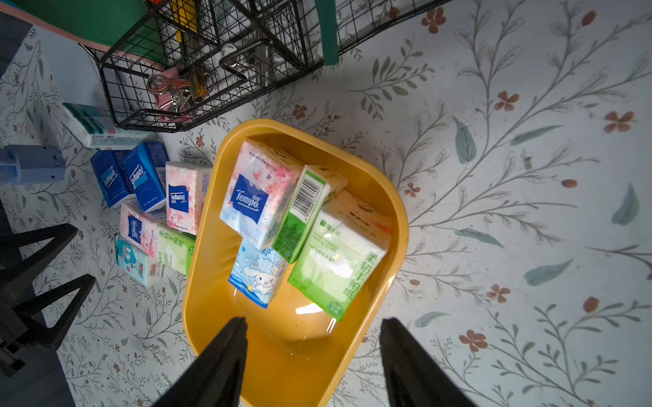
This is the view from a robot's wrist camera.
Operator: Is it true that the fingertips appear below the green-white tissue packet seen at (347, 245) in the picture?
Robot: Yes.
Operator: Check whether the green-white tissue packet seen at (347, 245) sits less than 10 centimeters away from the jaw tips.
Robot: Yes.
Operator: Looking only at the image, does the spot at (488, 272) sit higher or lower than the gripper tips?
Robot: Higher.
